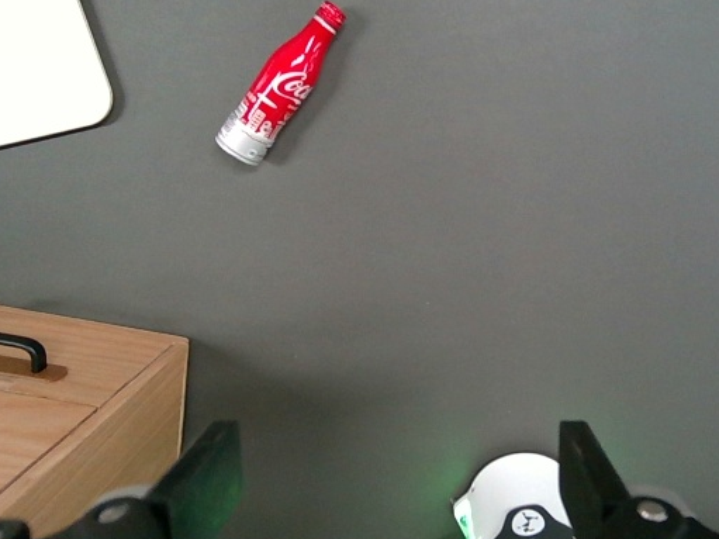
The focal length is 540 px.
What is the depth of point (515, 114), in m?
0.612
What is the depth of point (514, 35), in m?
0.591
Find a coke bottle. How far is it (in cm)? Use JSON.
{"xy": [290, 72], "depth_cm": 54.9}
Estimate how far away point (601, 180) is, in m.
0.633
